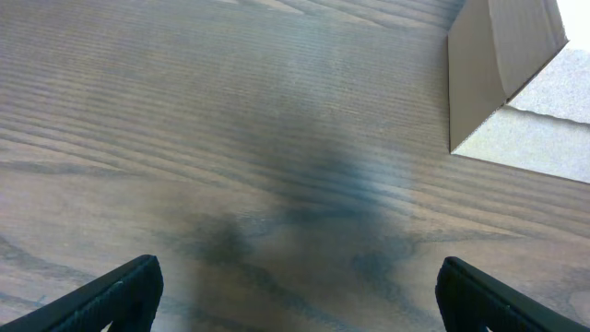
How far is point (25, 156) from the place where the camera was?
0.643 feet

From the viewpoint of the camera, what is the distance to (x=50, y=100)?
21.6 cm

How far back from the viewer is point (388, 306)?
17.0 centimetres

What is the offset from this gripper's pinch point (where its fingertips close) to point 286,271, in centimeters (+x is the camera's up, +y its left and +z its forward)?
(-2.8, 0.6, 8.0)

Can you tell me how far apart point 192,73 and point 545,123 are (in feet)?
0.783

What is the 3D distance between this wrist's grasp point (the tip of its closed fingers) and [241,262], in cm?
8.9

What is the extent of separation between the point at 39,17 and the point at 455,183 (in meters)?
0.359

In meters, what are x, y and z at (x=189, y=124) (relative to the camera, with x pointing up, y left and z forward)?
(0.030, 0.078, 0.215)

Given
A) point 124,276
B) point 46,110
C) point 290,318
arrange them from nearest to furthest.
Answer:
point 124,276 < point 290,318 < point 46,110

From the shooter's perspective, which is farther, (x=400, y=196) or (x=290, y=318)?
(x=400, y=196)

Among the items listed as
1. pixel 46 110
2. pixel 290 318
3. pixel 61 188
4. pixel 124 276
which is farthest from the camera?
pixel 46 110

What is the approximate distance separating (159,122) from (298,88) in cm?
10.5

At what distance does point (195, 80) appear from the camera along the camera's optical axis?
23.2 cm

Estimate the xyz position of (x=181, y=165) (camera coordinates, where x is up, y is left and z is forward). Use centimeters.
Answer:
(0.1, 7.8, 20.0)

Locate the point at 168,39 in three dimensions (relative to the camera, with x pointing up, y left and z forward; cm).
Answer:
(10.7, 10.9, 25.0)

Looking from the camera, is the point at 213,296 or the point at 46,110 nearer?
the point at 213,296

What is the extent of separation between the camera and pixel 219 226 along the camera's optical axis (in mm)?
184

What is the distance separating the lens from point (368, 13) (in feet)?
0.921

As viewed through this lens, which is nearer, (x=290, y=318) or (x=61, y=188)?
(x=290, y=318)

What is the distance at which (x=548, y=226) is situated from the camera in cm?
19.8

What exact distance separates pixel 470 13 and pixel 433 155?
0.397 feet

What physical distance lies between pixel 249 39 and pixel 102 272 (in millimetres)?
203

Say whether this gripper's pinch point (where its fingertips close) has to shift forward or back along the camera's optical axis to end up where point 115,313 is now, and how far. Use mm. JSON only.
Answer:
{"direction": "back", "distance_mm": 20}

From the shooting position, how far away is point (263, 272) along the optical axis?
17.4cm

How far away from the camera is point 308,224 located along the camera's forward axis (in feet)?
0.617

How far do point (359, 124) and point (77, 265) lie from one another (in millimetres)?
200

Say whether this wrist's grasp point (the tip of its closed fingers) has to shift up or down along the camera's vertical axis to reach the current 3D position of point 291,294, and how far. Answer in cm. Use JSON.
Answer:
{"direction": "down", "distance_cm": 3.9}
